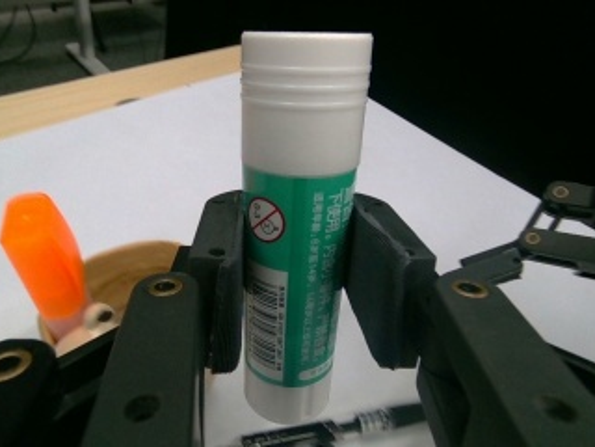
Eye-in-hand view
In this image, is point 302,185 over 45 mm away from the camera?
yes
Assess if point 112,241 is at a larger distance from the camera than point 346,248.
yes
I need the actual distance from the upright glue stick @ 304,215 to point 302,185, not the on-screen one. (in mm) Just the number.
7
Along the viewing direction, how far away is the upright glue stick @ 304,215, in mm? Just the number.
87
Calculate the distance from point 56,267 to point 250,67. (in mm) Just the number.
94
